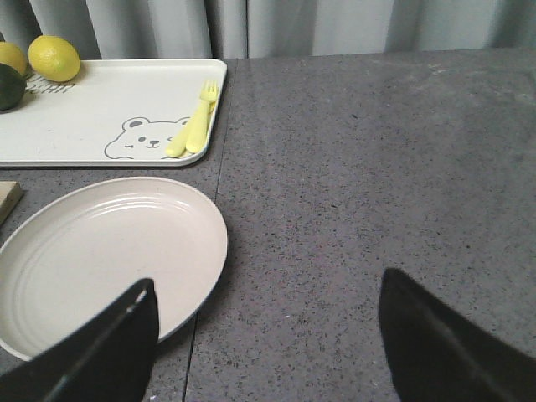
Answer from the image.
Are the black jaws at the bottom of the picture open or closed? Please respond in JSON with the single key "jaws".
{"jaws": "open"}
Quick one: lateral offset from the jaws to the plate at (101,260)? Tell me briefly.
15.3 centimeters left, approximately.
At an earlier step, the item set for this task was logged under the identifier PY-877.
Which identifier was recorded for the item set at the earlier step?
The item set was logged under the identifier PY-877.
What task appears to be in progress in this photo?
A gripper appears to be arranging items on a dark speckled surface.
how far till the fingertips are even with the plate at (101,260)
Tell me briefly.
I'd say 23.1 centimeters.
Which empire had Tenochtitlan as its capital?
The Aztec Empire
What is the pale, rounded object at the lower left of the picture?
A plate
